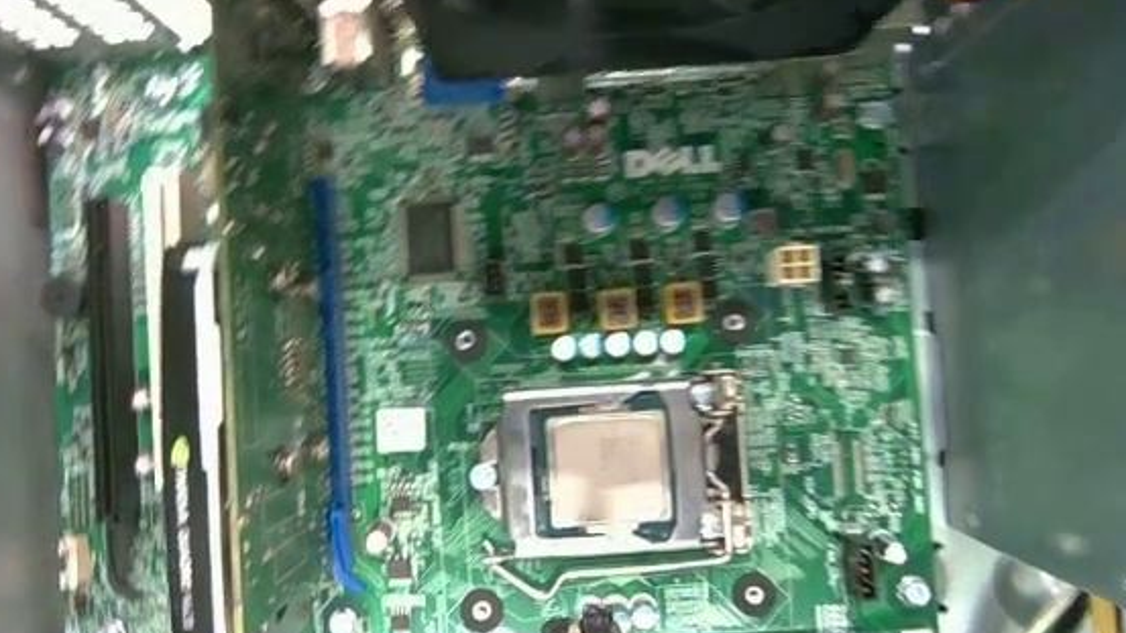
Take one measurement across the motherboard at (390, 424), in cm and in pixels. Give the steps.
Real size: about 24.3 cm
Opposite edges: (60, 424), (919, 424)
Apparent size = 919 - 60 = 859 px
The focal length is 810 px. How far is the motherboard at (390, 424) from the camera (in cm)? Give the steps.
Depth = focal length * real size / apparent size = 810 * 24.3 / 859 = 22.9 cm
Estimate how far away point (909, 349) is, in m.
0.223
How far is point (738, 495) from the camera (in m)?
0.220
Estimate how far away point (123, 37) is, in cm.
22.1
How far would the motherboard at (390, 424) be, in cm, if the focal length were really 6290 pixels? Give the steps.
Depth = focal length * real size / apparent size = 6290 * 24.3 / 859 = 177.9 cm
